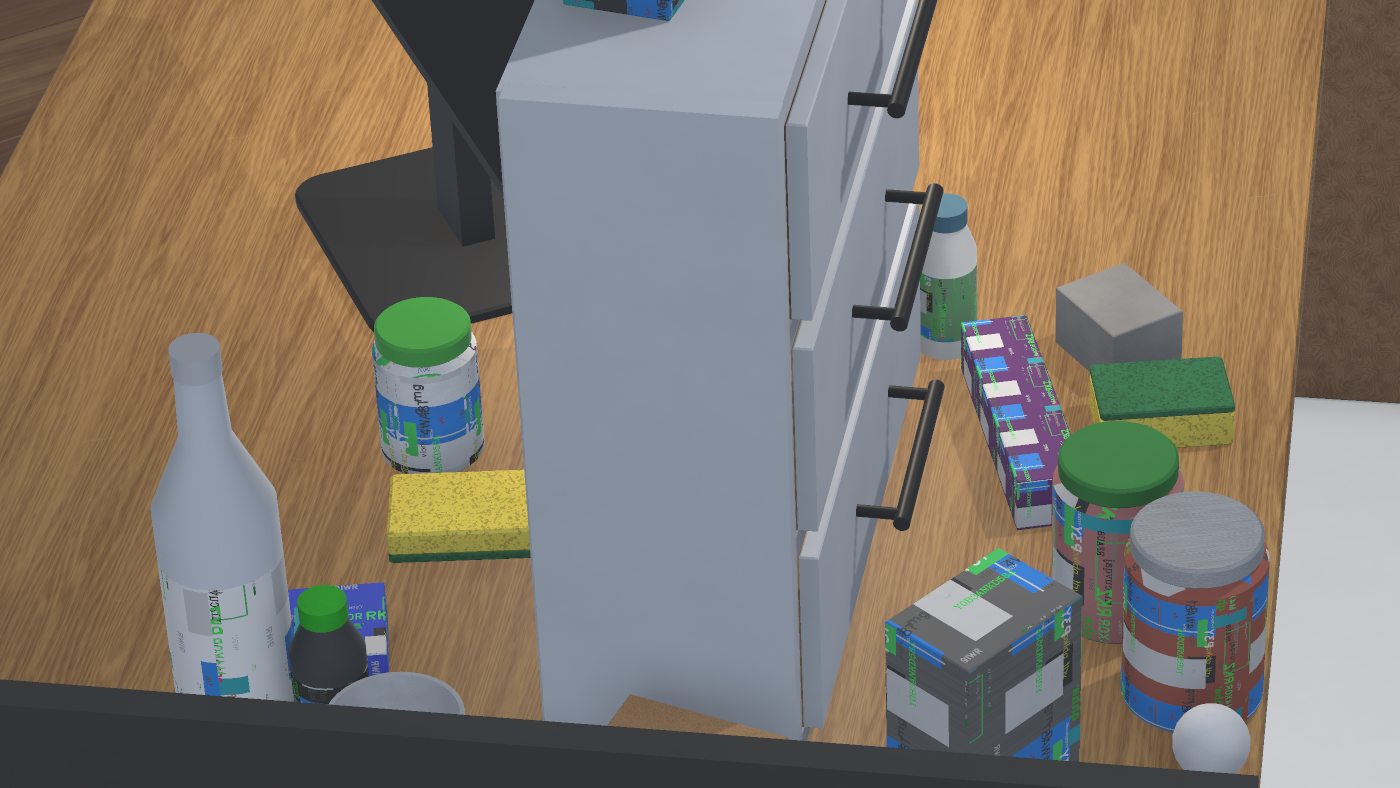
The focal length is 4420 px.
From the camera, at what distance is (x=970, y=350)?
3.006 meters

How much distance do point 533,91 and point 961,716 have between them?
0.448 meters

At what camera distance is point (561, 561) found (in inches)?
104.36

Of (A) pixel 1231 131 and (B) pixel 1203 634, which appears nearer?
(B) pixel 1203 634

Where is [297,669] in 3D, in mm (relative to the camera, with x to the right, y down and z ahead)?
(-245, 167, 2685)

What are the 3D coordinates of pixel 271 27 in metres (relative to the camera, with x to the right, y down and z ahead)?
(-0.336, -0.287, 3.461)

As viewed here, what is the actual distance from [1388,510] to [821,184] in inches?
64.53

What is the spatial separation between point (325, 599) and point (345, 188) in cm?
64.0

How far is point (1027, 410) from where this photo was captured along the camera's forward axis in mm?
2946

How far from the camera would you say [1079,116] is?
3.313 m

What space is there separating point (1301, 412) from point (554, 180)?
1.823 metres

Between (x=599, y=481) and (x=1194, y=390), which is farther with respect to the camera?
(x=1194, y=390)

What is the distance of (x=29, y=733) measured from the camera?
226.7 centimetres

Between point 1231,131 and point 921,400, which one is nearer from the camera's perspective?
point 921,400

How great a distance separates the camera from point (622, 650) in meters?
2.683

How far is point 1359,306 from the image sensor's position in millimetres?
4129

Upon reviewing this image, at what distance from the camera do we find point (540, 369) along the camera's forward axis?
8.428ft
